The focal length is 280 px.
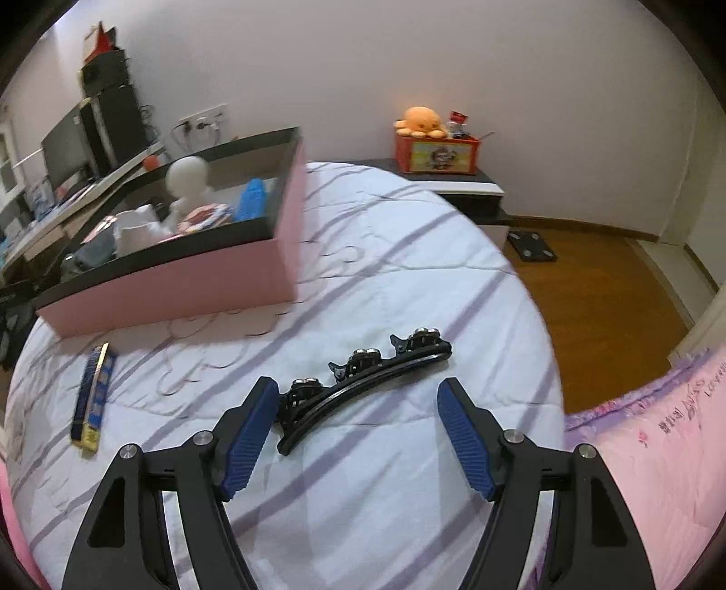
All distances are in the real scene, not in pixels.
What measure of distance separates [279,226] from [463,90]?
4.283 feet

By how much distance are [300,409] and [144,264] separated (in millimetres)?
128

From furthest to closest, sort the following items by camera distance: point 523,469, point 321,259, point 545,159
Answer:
point 545,159
point 321,259
point 523,469

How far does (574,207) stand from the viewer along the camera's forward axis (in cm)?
131.9

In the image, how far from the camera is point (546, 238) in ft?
4.46

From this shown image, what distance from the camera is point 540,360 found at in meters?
0.13

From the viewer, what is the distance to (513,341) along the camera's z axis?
137mm

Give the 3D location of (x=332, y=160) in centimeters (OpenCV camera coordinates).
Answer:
(-11.5, -69.6, 116.2)

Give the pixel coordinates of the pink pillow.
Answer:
(657,435)

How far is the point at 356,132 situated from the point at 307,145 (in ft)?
0.75

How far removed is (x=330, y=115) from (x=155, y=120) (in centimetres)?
86.9

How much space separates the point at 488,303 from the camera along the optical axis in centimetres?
15.5

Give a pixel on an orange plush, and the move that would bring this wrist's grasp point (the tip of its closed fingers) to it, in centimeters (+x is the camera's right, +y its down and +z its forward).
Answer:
(420, 120), offset (23.6, -75.2, 72.8)

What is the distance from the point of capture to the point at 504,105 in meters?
0.92

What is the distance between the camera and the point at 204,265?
141 mm

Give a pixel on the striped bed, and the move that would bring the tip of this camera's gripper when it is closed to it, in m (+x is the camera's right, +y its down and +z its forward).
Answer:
[408, 254], offset (0.034, -0.076, 0.060)

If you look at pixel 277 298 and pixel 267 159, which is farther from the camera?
pixel 267 159

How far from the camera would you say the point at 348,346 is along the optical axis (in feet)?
0.47

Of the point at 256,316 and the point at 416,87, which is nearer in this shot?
the point at 256,316

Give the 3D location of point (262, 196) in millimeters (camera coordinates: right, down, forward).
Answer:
(-90, -109, 239)

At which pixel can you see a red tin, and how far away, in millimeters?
(436,154), 955 millimeters
